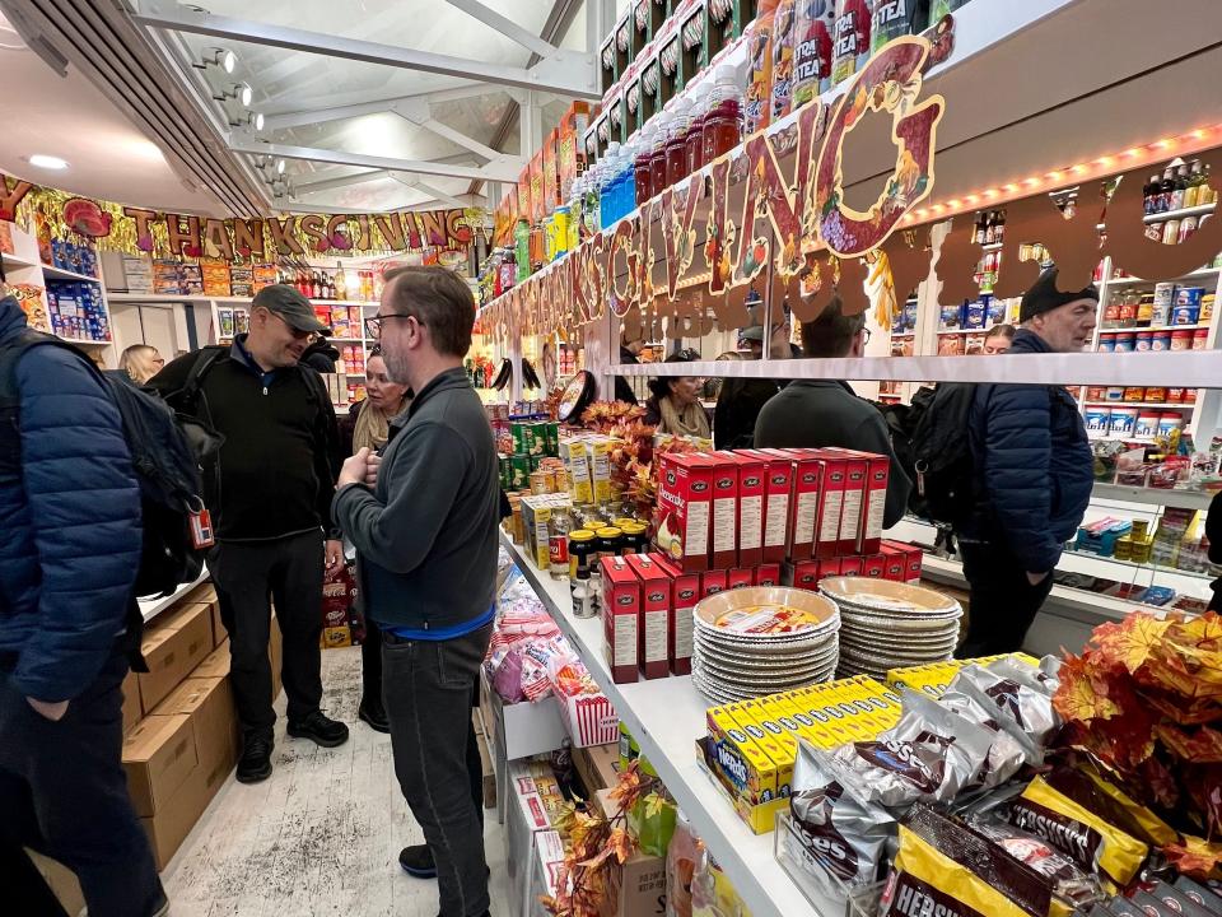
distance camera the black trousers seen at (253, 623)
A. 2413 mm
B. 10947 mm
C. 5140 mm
A
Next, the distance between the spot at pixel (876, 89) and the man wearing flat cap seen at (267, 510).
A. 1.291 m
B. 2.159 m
B
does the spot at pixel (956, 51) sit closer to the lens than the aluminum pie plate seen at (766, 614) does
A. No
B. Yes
B
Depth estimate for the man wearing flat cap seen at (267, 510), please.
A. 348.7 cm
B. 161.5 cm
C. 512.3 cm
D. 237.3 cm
D
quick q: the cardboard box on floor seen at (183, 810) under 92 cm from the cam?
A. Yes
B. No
B
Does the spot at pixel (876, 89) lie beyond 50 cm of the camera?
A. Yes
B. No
A
